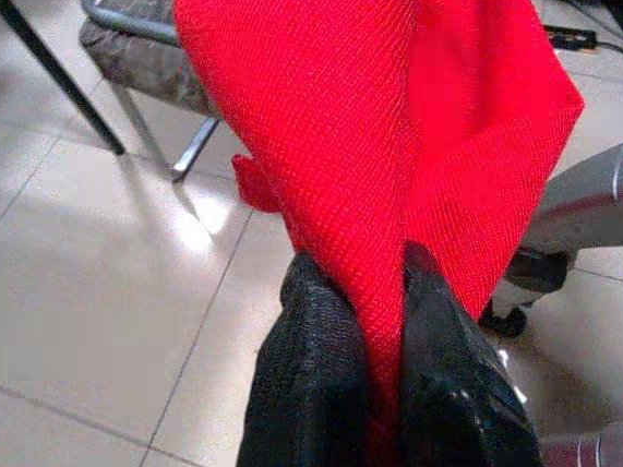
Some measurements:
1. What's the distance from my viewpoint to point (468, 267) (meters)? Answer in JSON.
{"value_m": 0.107}
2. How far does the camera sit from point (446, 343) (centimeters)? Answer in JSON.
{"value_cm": 6.1}
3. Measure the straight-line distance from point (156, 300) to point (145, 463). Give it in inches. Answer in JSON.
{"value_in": 11.5}
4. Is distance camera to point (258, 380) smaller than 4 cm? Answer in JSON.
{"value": false}
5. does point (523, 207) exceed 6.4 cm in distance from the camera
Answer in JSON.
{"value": true}
